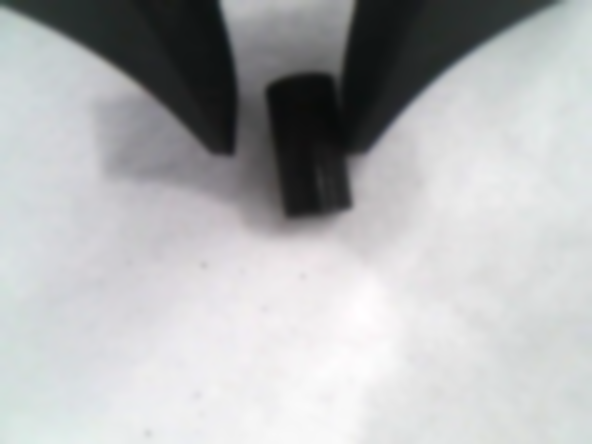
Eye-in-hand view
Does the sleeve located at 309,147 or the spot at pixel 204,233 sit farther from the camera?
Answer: spot at pixel 204,233
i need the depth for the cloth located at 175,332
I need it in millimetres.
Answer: 132
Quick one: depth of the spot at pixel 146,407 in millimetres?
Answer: 133
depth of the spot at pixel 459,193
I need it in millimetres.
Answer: 122
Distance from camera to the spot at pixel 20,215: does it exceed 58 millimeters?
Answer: Yes.
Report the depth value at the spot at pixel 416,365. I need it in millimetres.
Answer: 124
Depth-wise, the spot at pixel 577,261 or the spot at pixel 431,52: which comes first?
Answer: spot at pixel 431,52
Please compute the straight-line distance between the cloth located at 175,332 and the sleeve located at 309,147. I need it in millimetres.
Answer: 66
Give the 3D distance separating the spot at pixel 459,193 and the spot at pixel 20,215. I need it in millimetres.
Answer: 126
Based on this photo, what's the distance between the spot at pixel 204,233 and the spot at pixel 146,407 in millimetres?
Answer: 53
